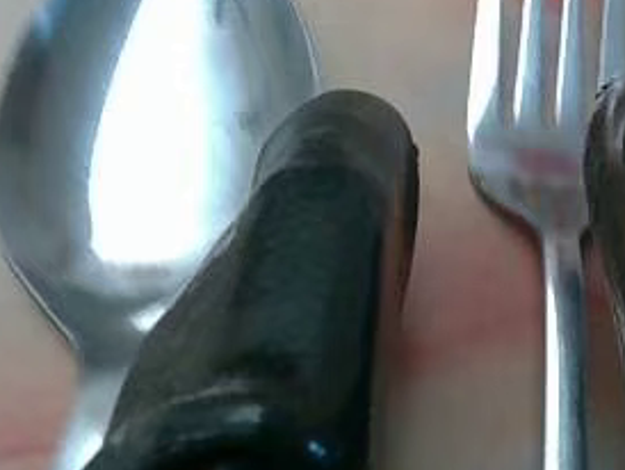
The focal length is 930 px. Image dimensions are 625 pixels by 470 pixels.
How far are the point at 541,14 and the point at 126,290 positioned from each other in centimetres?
7.6

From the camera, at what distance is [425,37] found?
0.139 meters

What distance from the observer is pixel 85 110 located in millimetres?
129

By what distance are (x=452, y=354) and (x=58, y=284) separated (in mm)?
46

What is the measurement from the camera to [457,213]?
0.389ft

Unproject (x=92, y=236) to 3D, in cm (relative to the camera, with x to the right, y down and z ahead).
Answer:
(-2.8, 0.0, 12.4)

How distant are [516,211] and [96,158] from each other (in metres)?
0.055

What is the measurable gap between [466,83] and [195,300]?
66 mm

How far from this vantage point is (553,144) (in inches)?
5.07

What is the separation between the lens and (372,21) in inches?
5.57

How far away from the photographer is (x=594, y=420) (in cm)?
10.2

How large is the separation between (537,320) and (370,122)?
31 millimetres

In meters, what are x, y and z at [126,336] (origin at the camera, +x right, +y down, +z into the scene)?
(-0.022, 0.012, 0.119)

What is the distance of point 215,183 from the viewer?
12.0 centimetres

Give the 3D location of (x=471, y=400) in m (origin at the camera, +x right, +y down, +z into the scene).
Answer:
(0.018, 0.019, 0.102)

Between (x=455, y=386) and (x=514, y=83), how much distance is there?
51 mm

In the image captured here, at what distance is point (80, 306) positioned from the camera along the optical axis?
0.402 feet

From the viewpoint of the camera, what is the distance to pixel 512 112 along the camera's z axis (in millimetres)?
128
